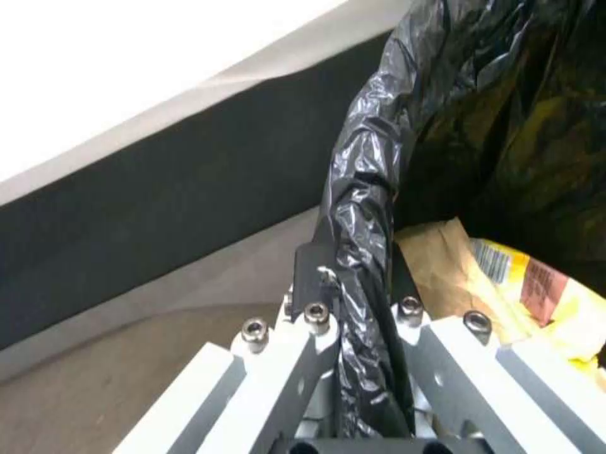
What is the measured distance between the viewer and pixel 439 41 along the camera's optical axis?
13.2 cm

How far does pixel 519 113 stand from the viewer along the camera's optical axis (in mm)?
181

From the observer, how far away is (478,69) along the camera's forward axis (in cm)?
15.4

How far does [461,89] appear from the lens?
157 millimetres

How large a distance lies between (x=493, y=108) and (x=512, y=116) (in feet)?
0.06

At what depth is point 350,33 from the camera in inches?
8.15

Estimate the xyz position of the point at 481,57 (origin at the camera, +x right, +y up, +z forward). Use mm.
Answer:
(90, 65, 151)

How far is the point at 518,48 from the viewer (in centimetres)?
15.3

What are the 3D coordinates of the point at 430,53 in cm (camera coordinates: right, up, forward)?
(5.5, 5.7, 13.0)

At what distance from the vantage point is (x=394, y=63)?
4.89 inches

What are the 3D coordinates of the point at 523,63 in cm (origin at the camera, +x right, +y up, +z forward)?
(11.9, 6.7, 16.1)

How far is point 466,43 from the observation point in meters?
0.14

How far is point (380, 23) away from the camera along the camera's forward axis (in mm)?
210
